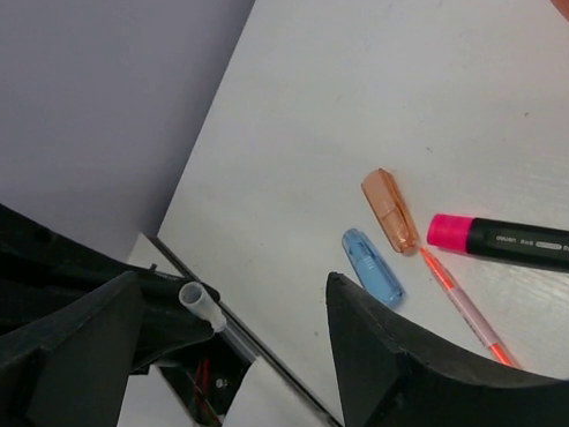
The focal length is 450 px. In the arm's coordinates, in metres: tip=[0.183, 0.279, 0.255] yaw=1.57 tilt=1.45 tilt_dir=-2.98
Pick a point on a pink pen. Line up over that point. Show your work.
Pink pen: pixel (474, 319)
Where the gripper would land: (543, 372)
Error right in the picture ≈ -0.031 m
Error up in the picture ≈ 0.040 m
Picture right, in the arm's axes = (cos(yaw), sin(yaw)) = (cos(1.57), sin(1.57)) = (0.001, 1.000)
Picture up, in the arm's axes = (-sin(yaw), cos(yaw)) = (-1.000, 0.001)
Move = error right × picture right + error up × picture up = -0.031 × (0.001, 1.000) + 0.040 × (-1.000, 0.001) = (-0.040, -0.031) m
Target = tip + move = (0.183, 0.279) + (-0.040, -0.031) = (0.143, 0.248) m
Length of the move = √((-0.040)² + (-0.031)²) = 0.051 m
Lined up before moving (within 0.02 m)? 0.051 ≥ 0.02, so no
